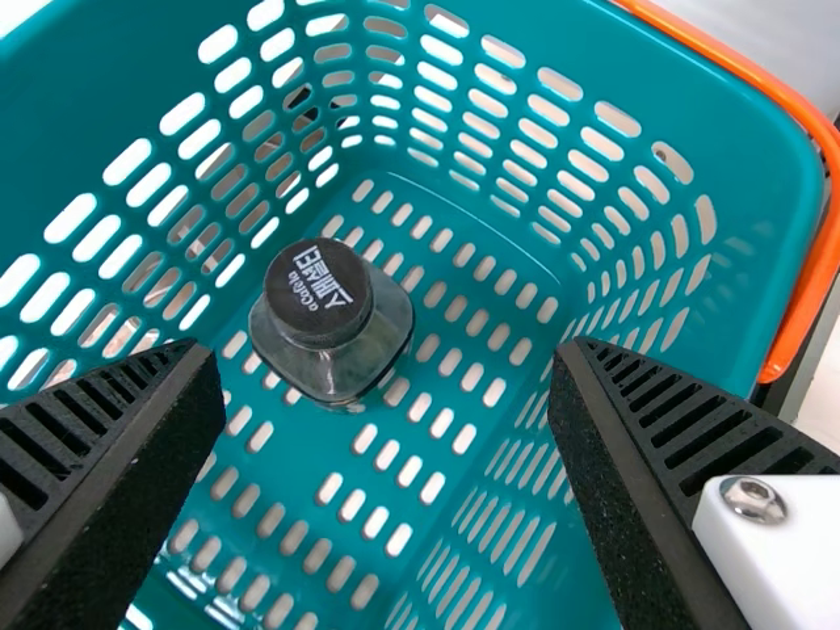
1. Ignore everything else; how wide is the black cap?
3.7 centimetres
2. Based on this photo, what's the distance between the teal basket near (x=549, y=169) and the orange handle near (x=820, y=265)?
17.0 centimetres
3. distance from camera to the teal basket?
30.6 centimetres
